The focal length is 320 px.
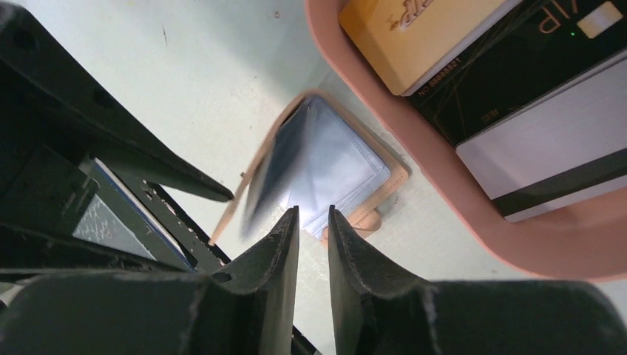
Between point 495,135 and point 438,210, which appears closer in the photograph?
point 495,135

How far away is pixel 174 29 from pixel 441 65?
21.0cm

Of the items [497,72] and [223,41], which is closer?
[497,72]

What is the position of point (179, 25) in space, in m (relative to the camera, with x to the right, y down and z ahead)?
(-0.107, -0.119, 0.248)

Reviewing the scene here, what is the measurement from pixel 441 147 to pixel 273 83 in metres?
0.124

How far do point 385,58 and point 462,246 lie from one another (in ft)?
0.428

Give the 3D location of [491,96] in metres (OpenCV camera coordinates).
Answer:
(0.083, -0.039, 0.151)

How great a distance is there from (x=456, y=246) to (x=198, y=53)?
0.237 meters

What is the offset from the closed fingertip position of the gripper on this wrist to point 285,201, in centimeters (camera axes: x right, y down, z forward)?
(-2.4, 0.3, 11.6)

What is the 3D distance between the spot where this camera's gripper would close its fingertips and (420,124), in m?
0.074

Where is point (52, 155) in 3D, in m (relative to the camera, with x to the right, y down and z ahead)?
(-0.126, -0.010, 0.151)

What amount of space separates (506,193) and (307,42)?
0.145m

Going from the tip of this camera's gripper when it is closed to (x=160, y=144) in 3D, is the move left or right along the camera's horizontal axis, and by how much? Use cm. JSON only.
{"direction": "left", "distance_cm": 7.7}

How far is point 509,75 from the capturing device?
0.470 ft

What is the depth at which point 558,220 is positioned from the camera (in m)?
0.162

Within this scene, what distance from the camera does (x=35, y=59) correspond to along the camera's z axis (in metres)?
0.120

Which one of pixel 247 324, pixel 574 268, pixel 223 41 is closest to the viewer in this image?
pixel 247 324

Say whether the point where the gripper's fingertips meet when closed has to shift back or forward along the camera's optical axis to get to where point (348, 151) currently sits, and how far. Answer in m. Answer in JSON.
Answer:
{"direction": "forward", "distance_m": 0.068}

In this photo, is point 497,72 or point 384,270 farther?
point 497,72

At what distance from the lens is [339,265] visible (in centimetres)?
9.0

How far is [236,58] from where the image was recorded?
23.4cm

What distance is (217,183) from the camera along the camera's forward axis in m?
0.179

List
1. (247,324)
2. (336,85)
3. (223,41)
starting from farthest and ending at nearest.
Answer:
1. (223,41)
2. (336,85)
3. (247,324)

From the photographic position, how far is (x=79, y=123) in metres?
0.139

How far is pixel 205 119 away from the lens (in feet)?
0.913

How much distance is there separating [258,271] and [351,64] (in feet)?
0.391

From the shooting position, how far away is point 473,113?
6.23 inches
